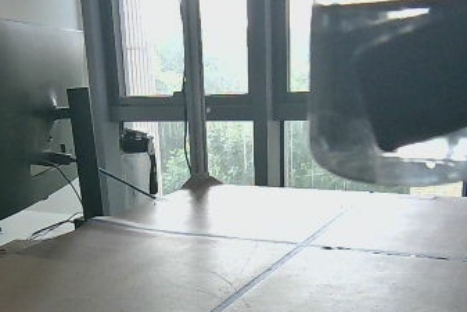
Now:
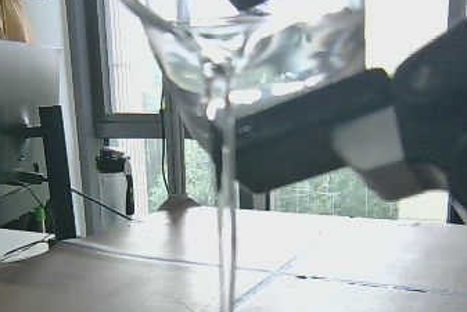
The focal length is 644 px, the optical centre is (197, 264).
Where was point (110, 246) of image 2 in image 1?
[138, 222]
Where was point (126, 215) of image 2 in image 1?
[150, 194]
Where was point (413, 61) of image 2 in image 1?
moved
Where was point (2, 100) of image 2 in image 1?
[32, 83]
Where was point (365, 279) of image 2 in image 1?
[388, 249]
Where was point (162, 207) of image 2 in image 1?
[185, 185]
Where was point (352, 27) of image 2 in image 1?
moved
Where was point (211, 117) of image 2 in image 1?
moved
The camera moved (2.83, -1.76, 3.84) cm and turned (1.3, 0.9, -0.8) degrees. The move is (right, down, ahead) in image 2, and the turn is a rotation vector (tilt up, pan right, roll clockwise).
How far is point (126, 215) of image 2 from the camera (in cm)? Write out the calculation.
Same point in image 1: (150, 194)
Lens distortion: small
With the camera's turn undone = (150, 194) rotated by (-1.3, -0.9, 0.8) degrees = (141, 208)
Shift in x = 141 − 126 = 15 px
Pixels from centre = 141 − 197 = -56 px
Depth = (focal length × move right − pixels from centre × move ahead) ÷ shift = (644 × 2.83 − (-56) × 3.84) ÷ 15 = (1822.52 − (-215.04)) ÷ 15 = 2037.56 ÷ 15 = 135.8 cm
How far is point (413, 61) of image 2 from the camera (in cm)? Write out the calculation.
Same point in image 1: it moved, so can't triangulate
Depth ≈ 12.3 cm
